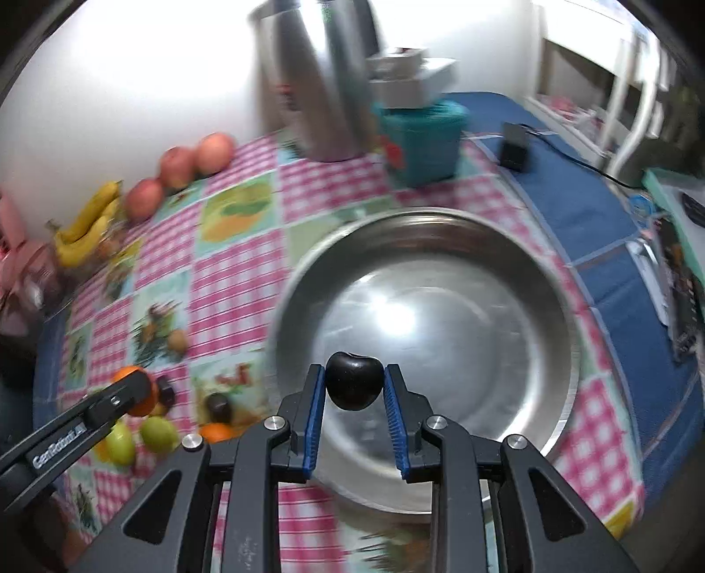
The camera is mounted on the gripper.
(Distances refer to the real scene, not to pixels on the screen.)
Question: dist the point at x=454, y=248 to the point at x=539, y=338?
Answer: 10.2 centimeters.

Question: Say the depth of the point at x=264, y=159.
Answer: 34.4 centimeters.

Question: Now determine: the point at x=408, y=111 or the point at x=456, y=189, which is farther from the camera?
Answer: The point at x=456, y=189.

Question: what is distance of the point at x=539, y=338 to the camera
Answer: 17.0 centimeters.

Question: How far off is the point at x=426, y=141 from whoever took this picture?
Answer: 20.8 centimeters.

Question: Along the viewing direction, how far away is the point at x=454, y=248?
Answer: 21.3 centimeters.

Question: From the camera, how far is the point at x=564, y=247?
Answer: 20.4 centimeters.

Question: Next, the distance between the point at x=264, y=159 and the point at x=408, y=111.
Answer: 23.7 centimeters.

